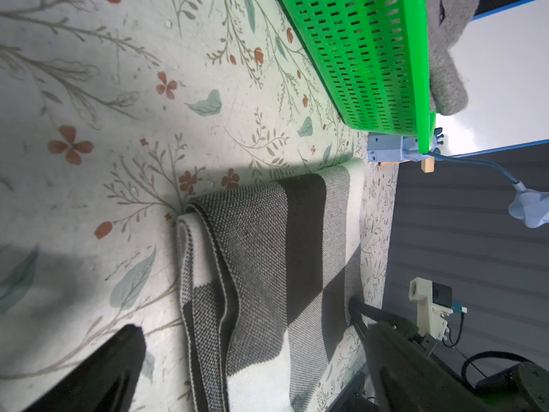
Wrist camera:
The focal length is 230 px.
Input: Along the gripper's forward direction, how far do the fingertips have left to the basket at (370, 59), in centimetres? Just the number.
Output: 16.4
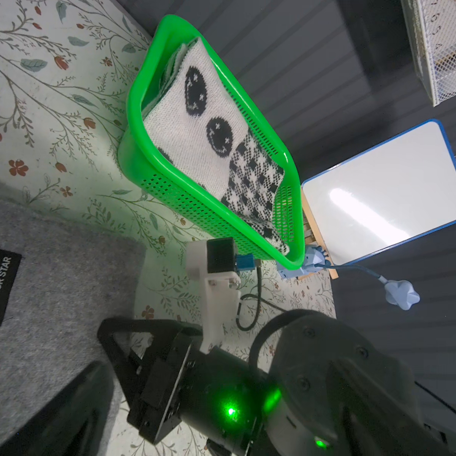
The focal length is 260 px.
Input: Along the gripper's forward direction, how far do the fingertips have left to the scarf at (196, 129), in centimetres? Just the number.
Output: 35.1
